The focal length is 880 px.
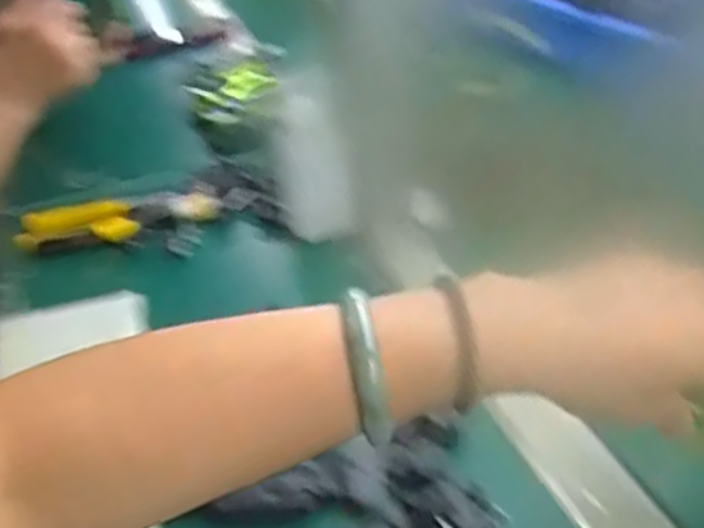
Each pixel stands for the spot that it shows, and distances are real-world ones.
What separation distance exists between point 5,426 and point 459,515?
0.234m

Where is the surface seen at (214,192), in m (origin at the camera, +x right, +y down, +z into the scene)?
(-0.122, -0.064, 0.783)

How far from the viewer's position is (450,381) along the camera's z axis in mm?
348

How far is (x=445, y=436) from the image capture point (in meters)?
0.504

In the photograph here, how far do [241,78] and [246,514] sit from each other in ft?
2.023

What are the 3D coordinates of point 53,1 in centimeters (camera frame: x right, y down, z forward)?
(-29.3, -25.7, 85.3)

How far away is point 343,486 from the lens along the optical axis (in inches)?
18.70

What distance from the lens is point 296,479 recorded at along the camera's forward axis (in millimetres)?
476

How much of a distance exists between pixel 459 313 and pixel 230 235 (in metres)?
0.439

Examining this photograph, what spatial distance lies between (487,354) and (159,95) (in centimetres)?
83.1

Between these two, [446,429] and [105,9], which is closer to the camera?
[446,429]

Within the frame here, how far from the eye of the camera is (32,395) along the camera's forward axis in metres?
0.321

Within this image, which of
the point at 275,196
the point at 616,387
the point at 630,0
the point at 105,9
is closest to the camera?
the point at 616,387

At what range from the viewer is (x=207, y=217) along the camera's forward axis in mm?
766

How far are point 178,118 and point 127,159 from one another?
0.273 ft

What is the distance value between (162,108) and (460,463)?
707 millimetres

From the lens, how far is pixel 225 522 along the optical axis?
1.515 ft

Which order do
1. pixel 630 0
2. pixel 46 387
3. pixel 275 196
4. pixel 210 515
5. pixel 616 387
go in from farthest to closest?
1. pixel 630 0
2. pixel 275 196
3. pixel 210 515
4. pixel 616 387
5. pixel 46 387

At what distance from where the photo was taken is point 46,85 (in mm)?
819

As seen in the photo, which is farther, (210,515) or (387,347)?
(210,515)

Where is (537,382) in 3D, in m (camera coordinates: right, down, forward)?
(0.074, 0.047, 0.356)

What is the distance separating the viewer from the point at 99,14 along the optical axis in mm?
950

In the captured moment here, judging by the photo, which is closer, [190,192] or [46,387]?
[46,387]
